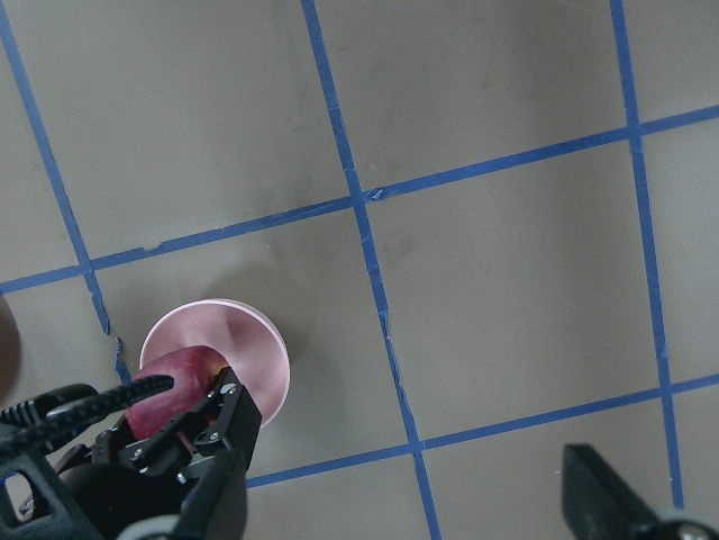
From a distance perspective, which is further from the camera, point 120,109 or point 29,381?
point 29,381

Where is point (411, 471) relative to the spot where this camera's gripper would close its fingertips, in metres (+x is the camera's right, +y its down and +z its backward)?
(0.036, 0.132, -0.335)

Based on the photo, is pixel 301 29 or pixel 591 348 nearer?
pixel 301 29

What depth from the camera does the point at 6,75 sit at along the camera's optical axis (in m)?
0.421

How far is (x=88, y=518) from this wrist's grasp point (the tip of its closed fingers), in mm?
156

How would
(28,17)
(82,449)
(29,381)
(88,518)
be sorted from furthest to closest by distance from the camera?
(29,381)
(28,17)
(82,449)
(88,518)

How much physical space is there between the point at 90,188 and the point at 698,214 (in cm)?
51.8

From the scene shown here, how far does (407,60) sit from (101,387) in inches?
15.52

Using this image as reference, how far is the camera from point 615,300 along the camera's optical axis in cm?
46.0

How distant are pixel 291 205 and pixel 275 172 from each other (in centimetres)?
3.0

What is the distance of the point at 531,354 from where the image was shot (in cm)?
47.1

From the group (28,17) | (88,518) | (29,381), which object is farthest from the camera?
(29,381)

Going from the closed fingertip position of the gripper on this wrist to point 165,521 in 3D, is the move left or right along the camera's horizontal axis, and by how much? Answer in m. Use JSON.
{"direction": "left", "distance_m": 0.103}

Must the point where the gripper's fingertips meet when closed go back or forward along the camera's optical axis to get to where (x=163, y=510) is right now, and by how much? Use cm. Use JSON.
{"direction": "forward", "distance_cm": 10.2}

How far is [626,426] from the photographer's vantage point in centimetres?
48.7

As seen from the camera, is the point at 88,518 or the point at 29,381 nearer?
the point at 88,518

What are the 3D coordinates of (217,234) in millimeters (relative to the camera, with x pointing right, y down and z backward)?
(-123, -32, -449)

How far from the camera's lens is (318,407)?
483mm

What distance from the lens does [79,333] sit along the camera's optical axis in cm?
46.7

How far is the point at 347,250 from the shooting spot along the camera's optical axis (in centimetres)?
45.2

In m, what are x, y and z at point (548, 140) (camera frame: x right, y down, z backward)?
(0.156, -0.109, -0.432)

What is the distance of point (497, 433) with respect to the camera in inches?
19.20

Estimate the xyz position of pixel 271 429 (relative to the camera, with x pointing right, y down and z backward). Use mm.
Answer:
(-84, 147, -487)

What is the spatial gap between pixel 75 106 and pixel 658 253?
507 mm

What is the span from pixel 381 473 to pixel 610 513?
0.404 meters

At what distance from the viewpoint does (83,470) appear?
0.807 feet

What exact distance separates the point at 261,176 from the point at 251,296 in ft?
0.346
